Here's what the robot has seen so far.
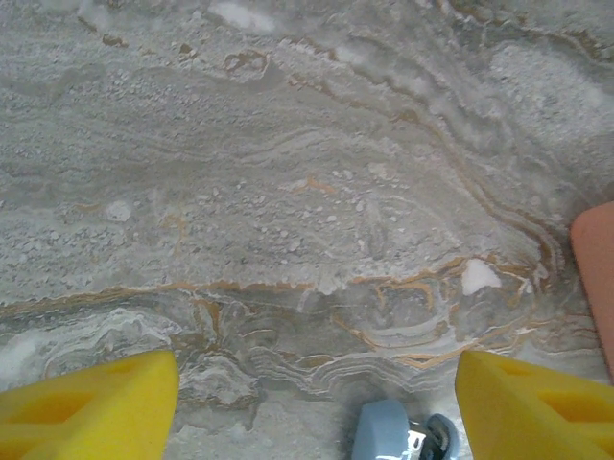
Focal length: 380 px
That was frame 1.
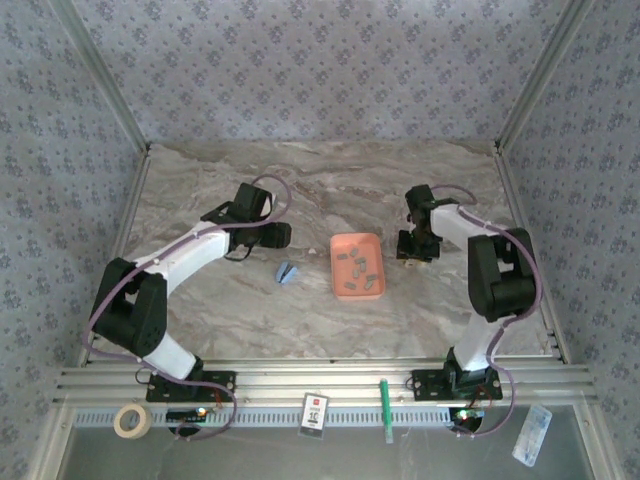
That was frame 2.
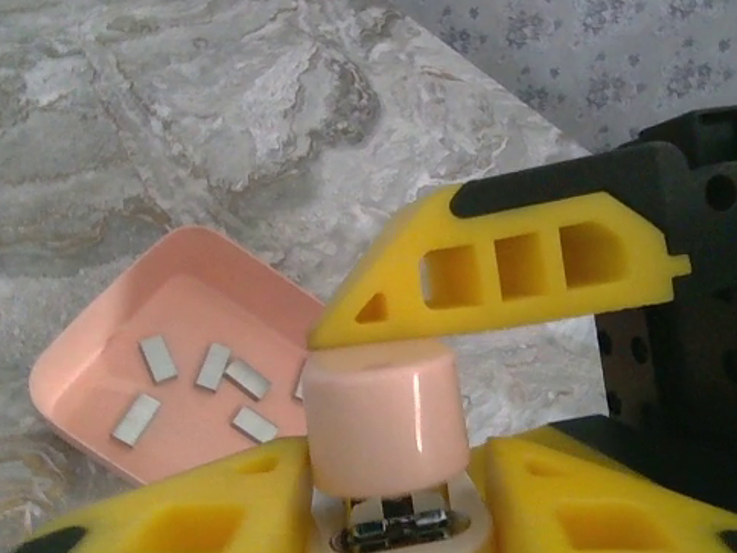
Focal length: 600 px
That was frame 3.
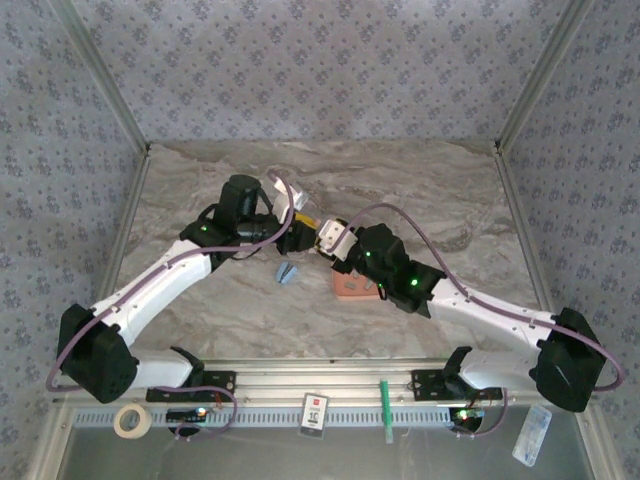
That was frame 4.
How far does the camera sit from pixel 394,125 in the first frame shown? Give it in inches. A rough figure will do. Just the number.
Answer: 8
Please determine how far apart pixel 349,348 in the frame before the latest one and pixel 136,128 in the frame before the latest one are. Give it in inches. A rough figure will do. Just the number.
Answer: 15
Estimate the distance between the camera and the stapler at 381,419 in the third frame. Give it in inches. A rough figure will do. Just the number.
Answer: 3
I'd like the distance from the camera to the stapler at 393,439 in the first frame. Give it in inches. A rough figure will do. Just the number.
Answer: 6
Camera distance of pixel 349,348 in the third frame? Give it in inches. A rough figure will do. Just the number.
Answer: 4
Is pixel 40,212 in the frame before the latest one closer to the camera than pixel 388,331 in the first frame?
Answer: No.
